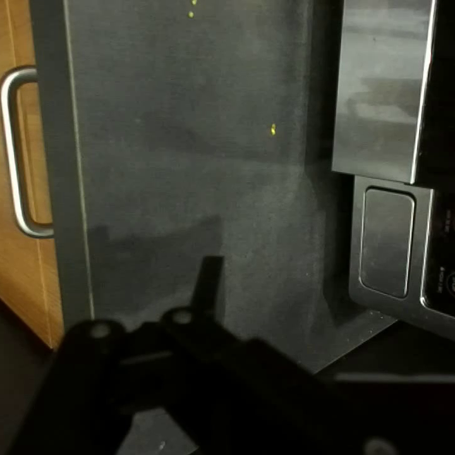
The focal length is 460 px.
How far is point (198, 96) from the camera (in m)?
0.232
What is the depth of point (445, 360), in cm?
39.2
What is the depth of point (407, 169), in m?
0.249
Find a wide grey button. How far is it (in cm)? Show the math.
Position in the image: (388, 206)
Edges: (382, 292), (390, 191)
Apparent size = sqrt((390 - 382)**2 + (292 - 191)**2) = 101 px
Actual size ~ 6.5 cm
Depth = focal length * actual size / apparent size = 460 * 6.5 / 101 = 29.6 cm
